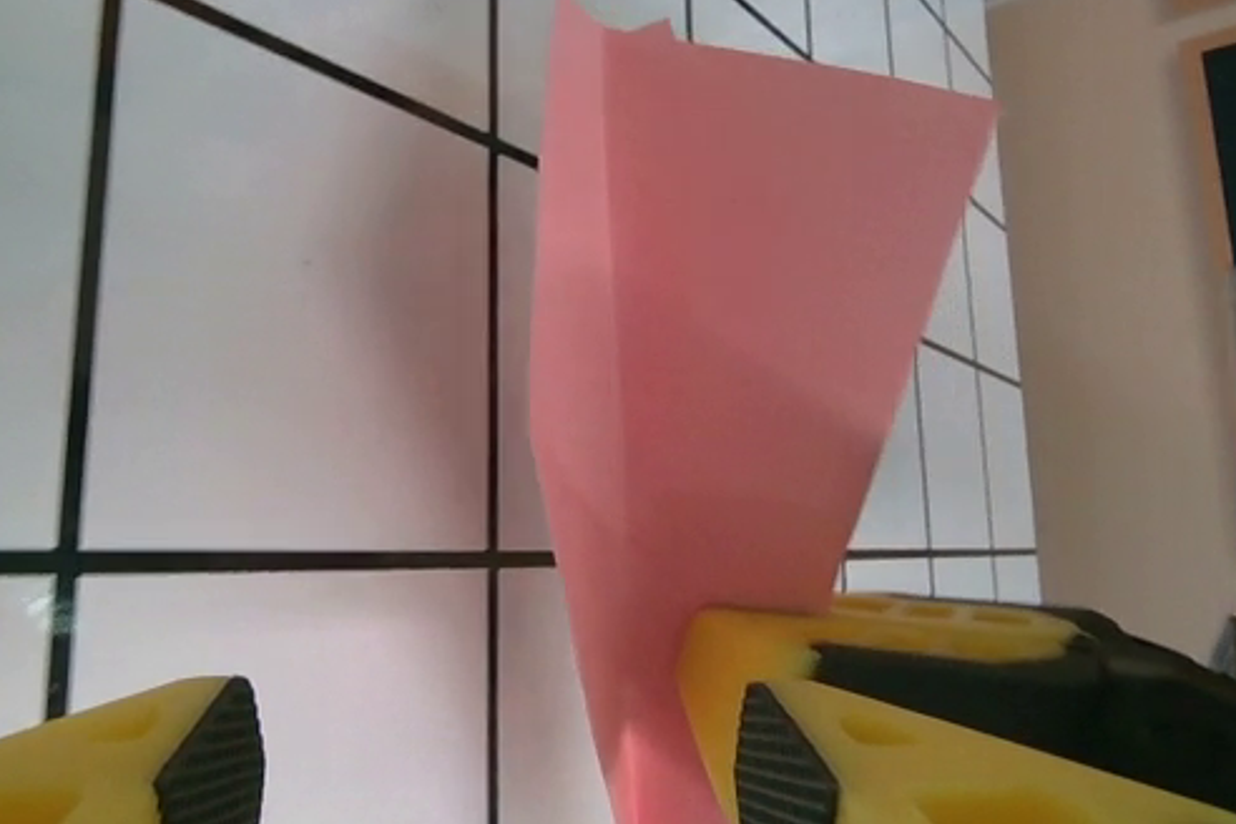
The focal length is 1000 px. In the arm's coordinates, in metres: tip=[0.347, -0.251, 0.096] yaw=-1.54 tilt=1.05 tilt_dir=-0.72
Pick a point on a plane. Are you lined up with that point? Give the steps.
Plane: pixel (742, 332)
Going straight down, the gripper lands at: (51, 672)
Offset right in the image ≈ 0.072 m
Offset up in the image ≈ 0.054 m
Image right, in the arm's axes = (cos(yaw), sin(yaw)) = (cos(-1.54), sin(-1.54)) = (0.031, -1.000)
Image up, in the arm's axes = (-sin(yaw), cos(yaw)) = (1.000, 0.031)
Move = offset right × image right + offset up × image up = 0.072 × (0.031, -1.000) + 0.054 × (1.000, 0.031) = (0.056, -0.070) m
Goal = tip + move = (0.347, -0.251) + (0.056, -0.070) = (0.403, -0.321) m
Length of the move = √(0.056² + (-0.070)²) = 0.090 m
Lined up (within 0.02 m)? 0.090 ≥ 0.02, so no
